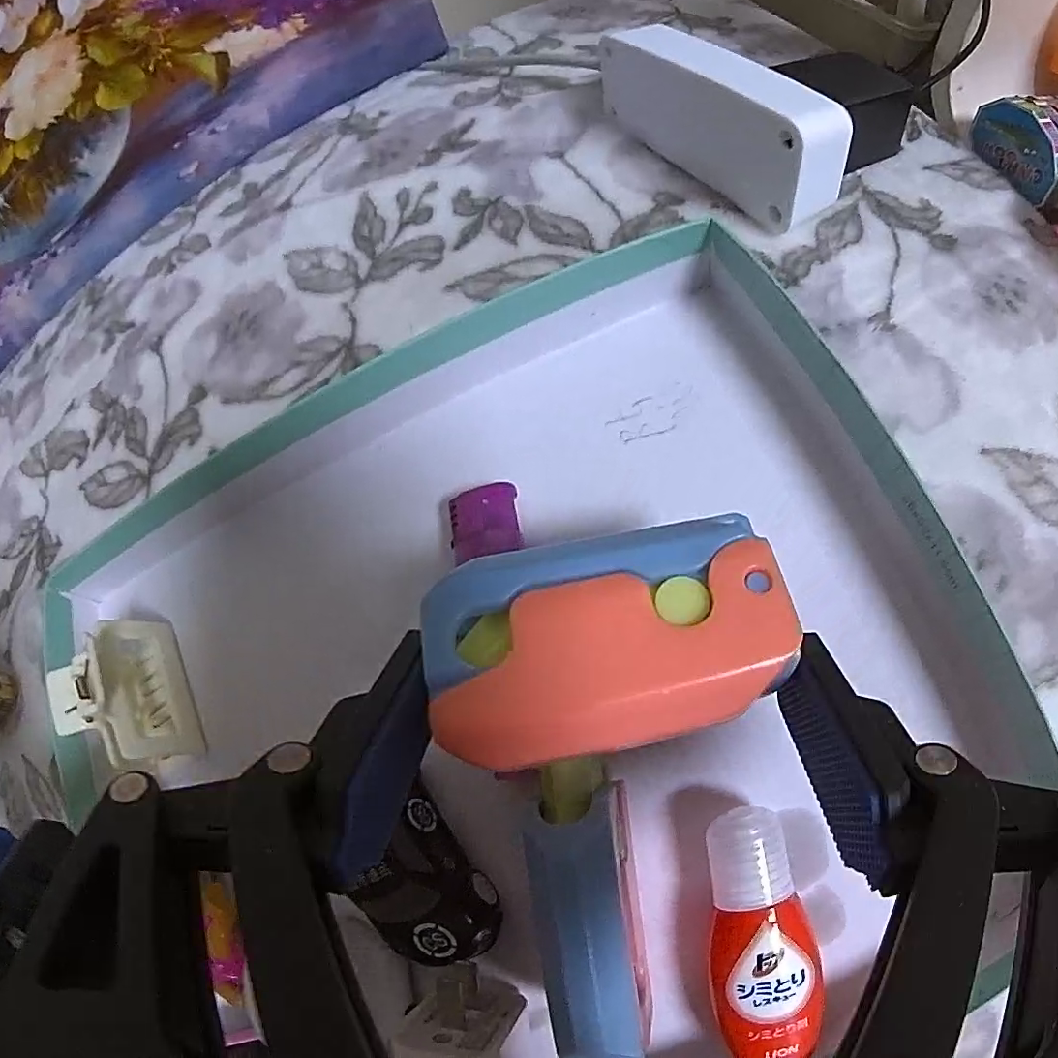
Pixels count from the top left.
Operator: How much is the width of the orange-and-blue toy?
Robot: Close to 3.9 cm.
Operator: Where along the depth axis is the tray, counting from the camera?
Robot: Somewhere near 14.6 cm.
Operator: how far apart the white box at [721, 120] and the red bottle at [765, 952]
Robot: roughly 24.4 cm
